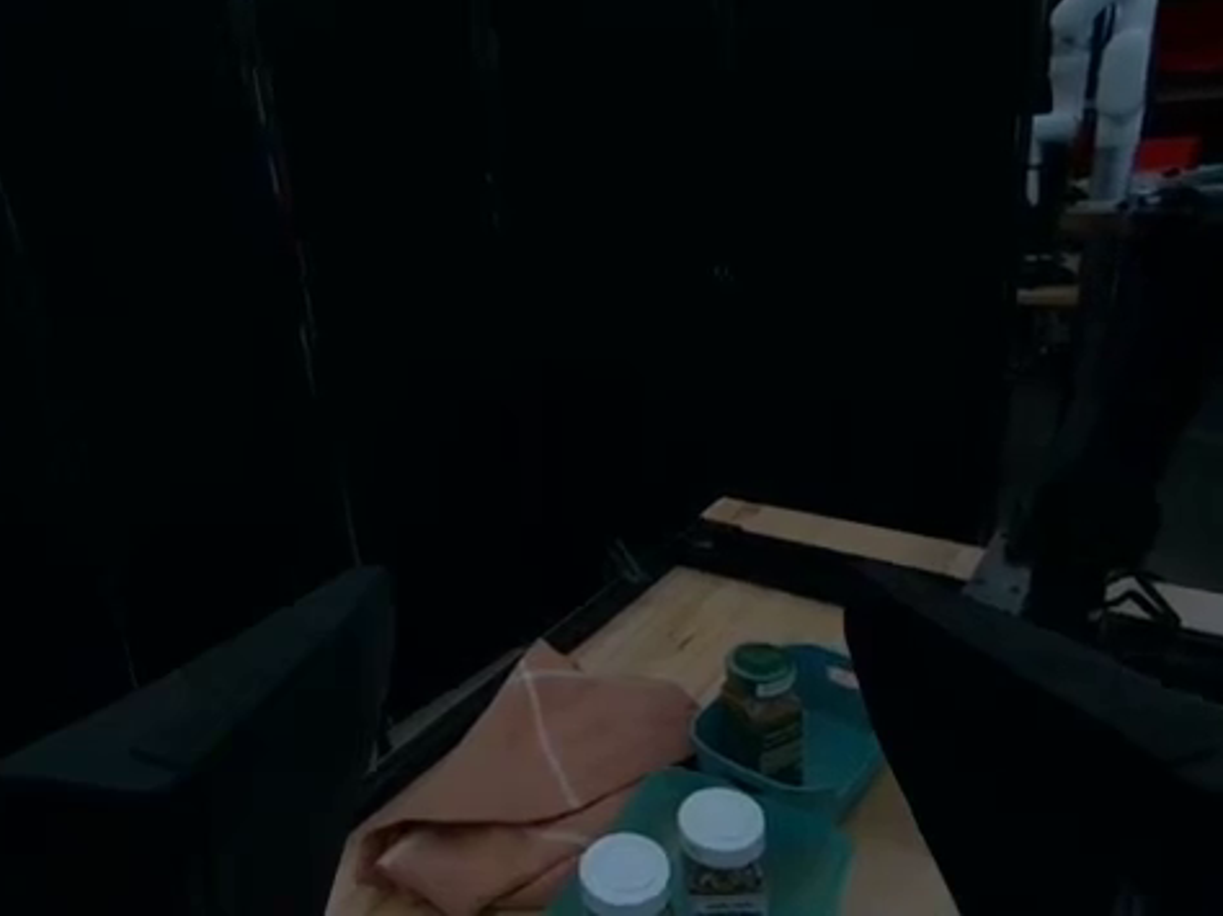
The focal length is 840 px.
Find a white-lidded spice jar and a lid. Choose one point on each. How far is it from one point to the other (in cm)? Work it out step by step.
White-lidded spice jar: pixel (723, 816), depth ≈ 43.7 cm
Lid: pixel (625, 865), depth ≈ 41.3 cm
Gap across the image ≈ 5.6 cm
Depth gap = 43.7 - 41.3 = 2.4 cm
Straight-line distance = √(gap across the image² + depth gap²) = √(5.6² + 2.4²) = 6.1 cm
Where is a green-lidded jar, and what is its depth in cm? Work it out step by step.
Location: (762, 697)
Edge pixels: (728, 714), (801, 714)
Span in the image = 801 - 728 = 73 px
True span ≈ 4.8 cm
Depth = focal length × true span / span in the image = 840 × 4.8 / 73 = 55.2 cm
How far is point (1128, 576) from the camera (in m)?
0.71
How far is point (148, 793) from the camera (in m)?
0.05
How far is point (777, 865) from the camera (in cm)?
49.0
